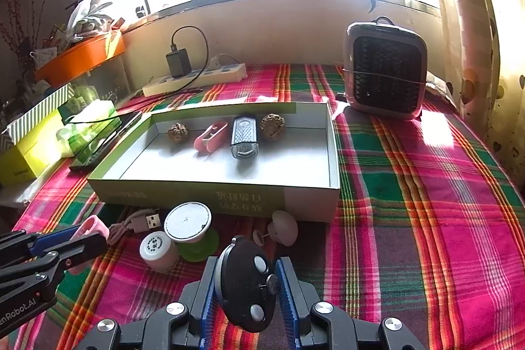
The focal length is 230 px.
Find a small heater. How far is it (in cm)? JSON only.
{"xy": [385, 57], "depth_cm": 21.0}
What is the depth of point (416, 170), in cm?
19.6
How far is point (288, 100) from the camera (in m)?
0.340
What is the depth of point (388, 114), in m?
0.263
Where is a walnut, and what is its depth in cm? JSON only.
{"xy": [271, 124], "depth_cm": 24.0}
